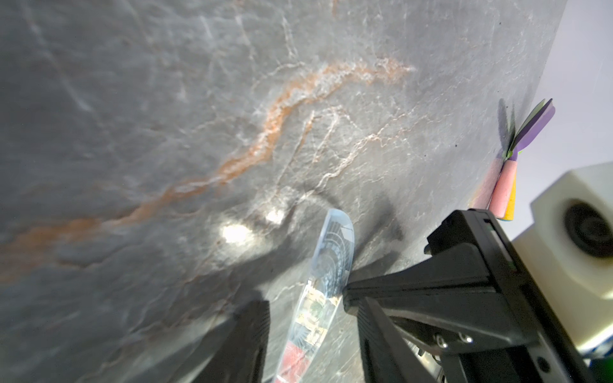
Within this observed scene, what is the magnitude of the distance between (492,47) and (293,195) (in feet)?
0.78

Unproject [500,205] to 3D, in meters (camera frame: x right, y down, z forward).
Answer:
(0.355, 0.028, 0.397)

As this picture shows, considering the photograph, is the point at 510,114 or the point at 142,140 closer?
the point at 142,140

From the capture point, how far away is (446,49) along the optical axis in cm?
14.2

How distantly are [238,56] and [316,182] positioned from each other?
0.05m

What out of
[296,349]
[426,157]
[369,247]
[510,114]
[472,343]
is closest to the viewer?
[472,343]

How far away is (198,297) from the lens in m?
0.08

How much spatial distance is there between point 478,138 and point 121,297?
0.32 meters

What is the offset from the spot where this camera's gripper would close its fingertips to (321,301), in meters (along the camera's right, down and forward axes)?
(0.007, 0.011, 0.030)

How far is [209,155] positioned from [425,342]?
0.15 m

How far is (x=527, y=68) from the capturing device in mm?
314

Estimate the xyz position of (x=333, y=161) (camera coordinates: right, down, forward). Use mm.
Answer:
(12, -12, 101)

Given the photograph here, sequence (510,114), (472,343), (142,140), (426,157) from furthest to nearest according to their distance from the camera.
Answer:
(510,114) > (426,157) > (472,343) > (142,140)

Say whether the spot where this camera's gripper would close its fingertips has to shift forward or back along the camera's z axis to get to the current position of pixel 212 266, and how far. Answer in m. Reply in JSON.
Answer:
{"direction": "back", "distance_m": 0.019}

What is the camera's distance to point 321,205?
4.12 inches

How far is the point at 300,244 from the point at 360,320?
39mm

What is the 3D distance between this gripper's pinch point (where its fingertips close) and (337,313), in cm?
5.9

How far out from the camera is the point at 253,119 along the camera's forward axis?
0.234ft

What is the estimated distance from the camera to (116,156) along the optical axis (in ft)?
0.17

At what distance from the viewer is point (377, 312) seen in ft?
0.27

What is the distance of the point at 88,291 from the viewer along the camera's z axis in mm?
56

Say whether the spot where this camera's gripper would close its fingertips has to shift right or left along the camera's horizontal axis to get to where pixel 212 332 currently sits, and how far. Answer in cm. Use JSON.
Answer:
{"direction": "left", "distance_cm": 3.8}

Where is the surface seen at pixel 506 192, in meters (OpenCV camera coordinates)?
(0.362, 0.007, 0.393)

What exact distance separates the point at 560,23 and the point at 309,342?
0.64 meters

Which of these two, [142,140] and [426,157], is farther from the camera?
[426,157]

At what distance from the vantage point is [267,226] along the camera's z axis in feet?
0.28

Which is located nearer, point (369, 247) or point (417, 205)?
point (369, 247)
